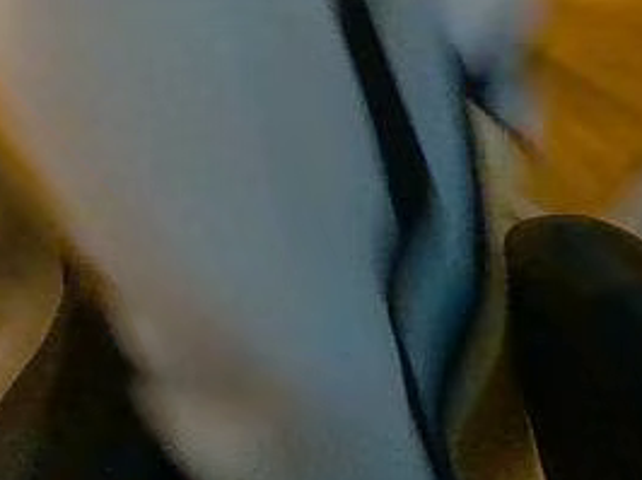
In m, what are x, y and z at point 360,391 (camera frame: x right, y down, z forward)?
(0.002, 0.009, 0.061)

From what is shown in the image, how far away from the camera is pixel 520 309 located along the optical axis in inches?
3.54

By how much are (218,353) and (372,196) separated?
0.015 m

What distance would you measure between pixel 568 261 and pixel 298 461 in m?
0.037

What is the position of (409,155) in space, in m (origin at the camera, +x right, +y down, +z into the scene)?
(0.006, -0.006, 0.072)

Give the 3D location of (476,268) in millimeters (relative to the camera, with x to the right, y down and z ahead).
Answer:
(13, 2, 83)

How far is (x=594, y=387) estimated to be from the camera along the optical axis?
7.6cm

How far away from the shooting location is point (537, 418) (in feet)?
0.290

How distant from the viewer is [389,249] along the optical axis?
0.219 feet

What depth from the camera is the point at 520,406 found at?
96 millimetres

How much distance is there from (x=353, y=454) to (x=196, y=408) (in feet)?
0.033

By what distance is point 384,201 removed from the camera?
0.067m

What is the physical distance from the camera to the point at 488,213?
0.087m

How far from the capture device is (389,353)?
0.206ft

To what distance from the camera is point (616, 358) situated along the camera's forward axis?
2.97 inches
